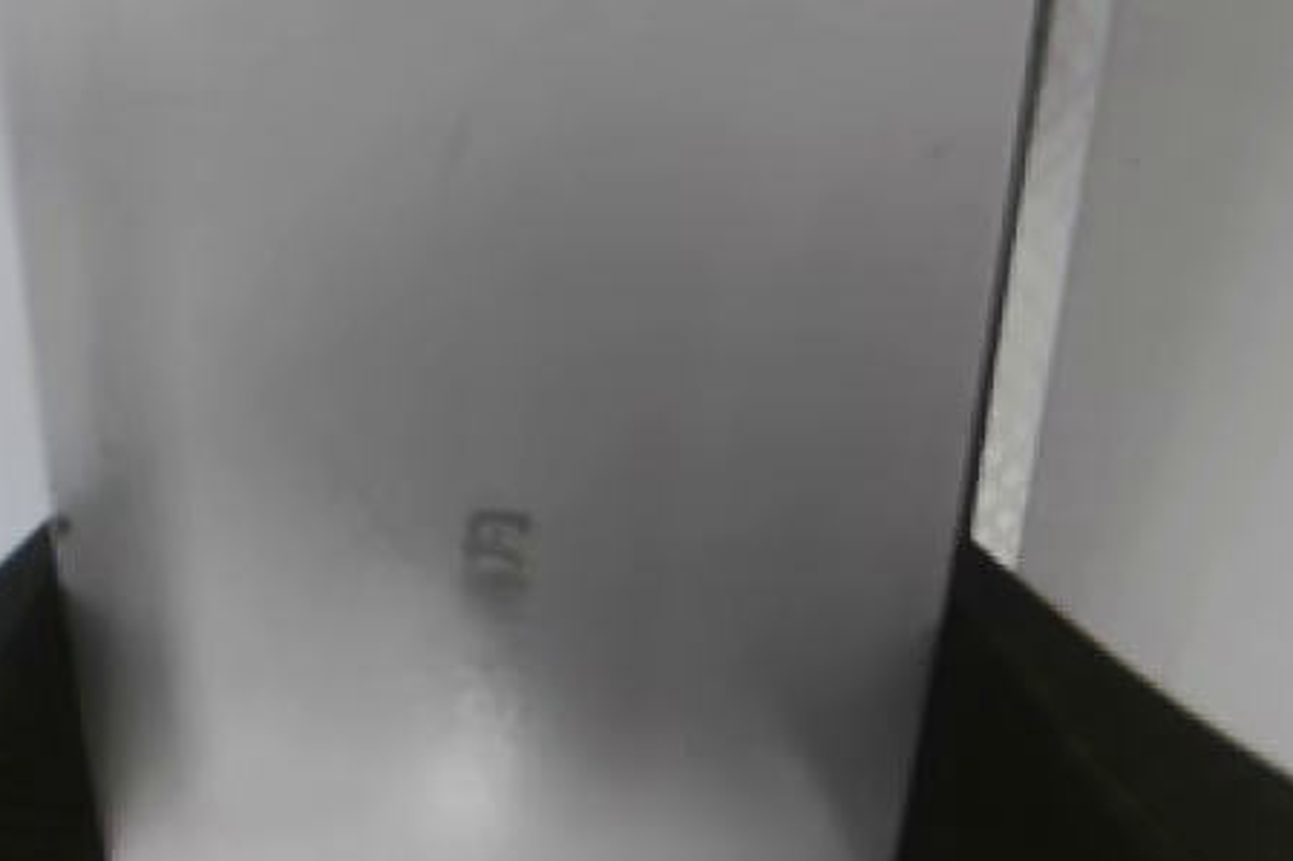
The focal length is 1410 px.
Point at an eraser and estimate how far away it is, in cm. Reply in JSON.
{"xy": [496, 346], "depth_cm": 9.6}
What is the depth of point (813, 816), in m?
0.108
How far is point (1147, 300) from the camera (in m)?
0.139
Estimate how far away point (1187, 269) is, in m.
0.136
